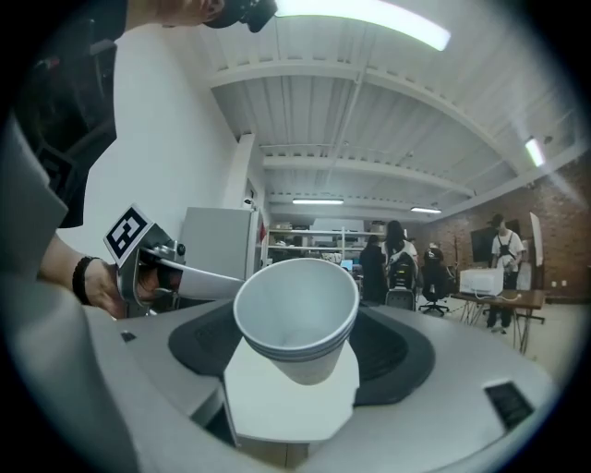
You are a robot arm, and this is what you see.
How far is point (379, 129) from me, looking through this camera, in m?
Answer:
1.504m.
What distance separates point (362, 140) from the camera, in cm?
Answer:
177.3cm.
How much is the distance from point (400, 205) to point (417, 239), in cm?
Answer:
148.3cm.
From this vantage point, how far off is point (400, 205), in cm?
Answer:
364.0cm.
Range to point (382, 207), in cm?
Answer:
382.2cm.
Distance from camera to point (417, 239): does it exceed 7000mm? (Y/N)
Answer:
N.
